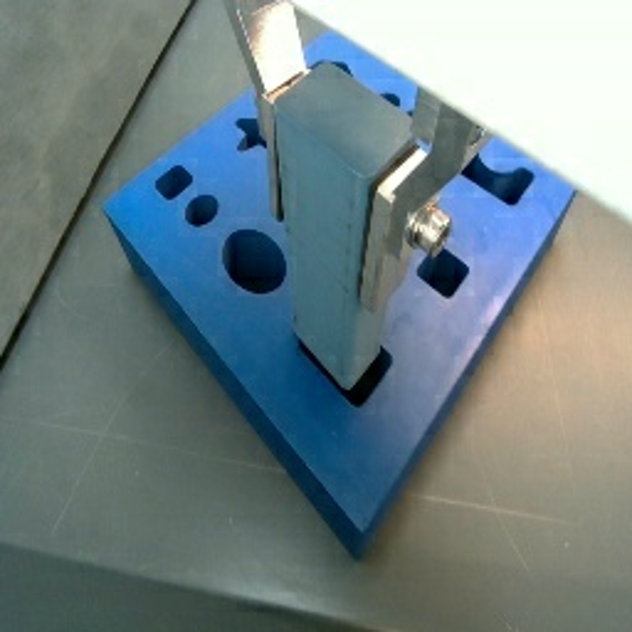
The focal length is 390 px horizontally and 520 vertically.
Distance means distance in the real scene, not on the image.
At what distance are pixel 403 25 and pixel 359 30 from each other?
0.012 m

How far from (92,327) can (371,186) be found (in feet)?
0.811

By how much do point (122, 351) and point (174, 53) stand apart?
1.018 ft

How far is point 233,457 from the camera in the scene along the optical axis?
0.231m

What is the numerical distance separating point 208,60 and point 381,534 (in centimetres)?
41.4

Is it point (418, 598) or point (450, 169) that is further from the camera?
point (418, 598)

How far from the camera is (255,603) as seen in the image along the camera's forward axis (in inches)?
7.69

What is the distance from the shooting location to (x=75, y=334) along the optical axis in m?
0.279

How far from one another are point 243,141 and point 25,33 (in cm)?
21.9

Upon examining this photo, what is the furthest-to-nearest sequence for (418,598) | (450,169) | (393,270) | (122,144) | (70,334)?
(122,144) > (70,334) > (418,598) > (393,270) > (450,169)

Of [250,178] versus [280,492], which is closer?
[280,492]

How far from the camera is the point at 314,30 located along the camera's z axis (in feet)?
1.479

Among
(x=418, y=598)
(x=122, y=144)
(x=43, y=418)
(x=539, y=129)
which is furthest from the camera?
(x=122, y=144)

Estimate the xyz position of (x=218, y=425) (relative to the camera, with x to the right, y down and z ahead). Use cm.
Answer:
(-5.6, 5.0, 24.0)

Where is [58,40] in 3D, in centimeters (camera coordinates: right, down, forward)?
(-23.0, -19.2, 35.2)

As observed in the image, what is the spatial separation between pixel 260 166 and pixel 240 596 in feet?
0.654

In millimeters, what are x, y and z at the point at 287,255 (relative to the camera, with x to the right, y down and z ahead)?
(-12, -28, 231)

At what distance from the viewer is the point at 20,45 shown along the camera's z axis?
0.327 metres

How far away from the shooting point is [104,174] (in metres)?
0.359

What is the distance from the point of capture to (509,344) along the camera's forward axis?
25.1 centimetres

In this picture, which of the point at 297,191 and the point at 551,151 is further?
the point at 297,191

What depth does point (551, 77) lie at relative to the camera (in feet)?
0.206

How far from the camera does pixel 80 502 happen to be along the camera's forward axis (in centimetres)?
22.5
